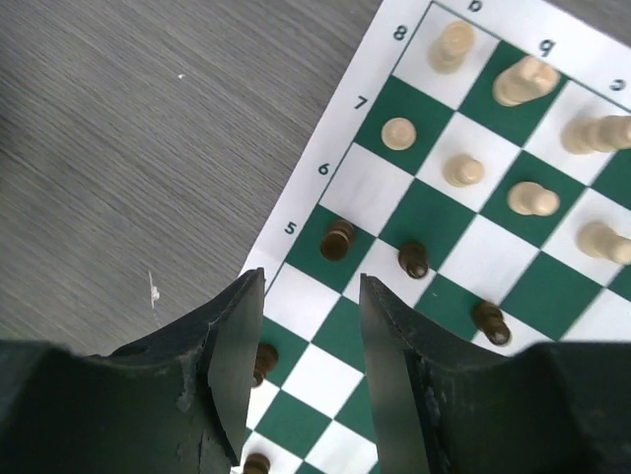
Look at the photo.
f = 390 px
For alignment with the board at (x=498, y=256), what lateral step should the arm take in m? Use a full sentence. Seen from the wrist camera, the board at (x=498, y=256) is offset from the fingertips by 0.096 metres to the right.
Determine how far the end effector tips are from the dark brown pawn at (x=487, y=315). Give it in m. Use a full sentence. The Euclidean distance from the gripper fingertips to the dark brown pawn at (x=487, y=315) is 0.102 metres.
